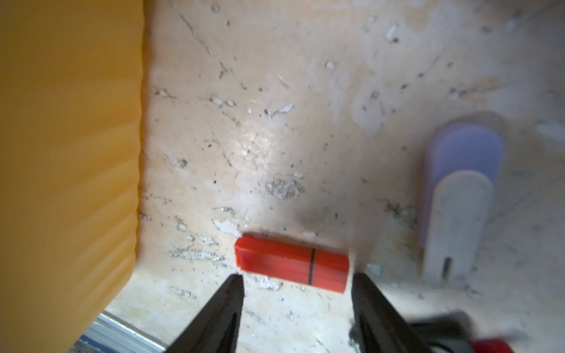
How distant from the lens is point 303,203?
0.286ft

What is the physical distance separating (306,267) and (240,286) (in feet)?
0.10

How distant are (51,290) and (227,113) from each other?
0.298 ft

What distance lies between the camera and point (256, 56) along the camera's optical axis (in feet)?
0.22

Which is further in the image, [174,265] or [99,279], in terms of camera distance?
[174,265]

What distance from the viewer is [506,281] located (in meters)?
0.08

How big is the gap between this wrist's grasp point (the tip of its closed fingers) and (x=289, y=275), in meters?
0.005

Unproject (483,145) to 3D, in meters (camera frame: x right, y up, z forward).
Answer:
(0.060, 0.008, 0.060)

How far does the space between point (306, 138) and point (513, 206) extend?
7.6 centimetres

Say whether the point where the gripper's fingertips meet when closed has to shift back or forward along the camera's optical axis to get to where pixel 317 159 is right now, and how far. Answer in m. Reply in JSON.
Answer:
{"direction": "back", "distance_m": 0.017}

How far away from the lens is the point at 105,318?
18.4cm

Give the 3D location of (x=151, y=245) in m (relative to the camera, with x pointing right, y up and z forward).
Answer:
(-0.084, -0.042, 0.123)

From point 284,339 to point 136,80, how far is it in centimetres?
16.0

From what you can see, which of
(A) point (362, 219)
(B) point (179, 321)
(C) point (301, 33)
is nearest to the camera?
(C) point (301, 33)

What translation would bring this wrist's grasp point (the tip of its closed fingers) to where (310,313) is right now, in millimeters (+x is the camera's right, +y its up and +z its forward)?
(13, -26, 21)

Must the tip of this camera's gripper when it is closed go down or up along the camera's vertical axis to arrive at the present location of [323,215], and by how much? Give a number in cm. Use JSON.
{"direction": "up", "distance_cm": 3.3}

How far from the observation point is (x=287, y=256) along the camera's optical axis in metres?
0.09

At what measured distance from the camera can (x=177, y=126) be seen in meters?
0.09

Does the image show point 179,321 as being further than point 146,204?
Yes

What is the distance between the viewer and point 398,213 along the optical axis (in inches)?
3.14

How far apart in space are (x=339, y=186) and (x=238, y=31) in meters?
0.06

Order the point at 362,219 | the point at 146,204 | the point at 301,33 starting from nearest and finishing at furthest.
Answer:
1. the point at 301,33
2. the point at 362,219
3. the point at 146,204

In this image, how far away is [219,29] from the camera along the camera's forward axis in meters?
0.07

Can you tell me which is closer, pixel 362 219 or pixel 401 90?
pixel 401 90

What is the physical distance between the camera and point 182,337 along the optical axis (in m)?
0.06

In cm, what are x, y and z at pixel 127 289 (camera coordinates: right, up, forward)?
(-12.4, -8.4, 15.3)

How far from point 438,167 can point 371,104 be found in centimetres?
2.9
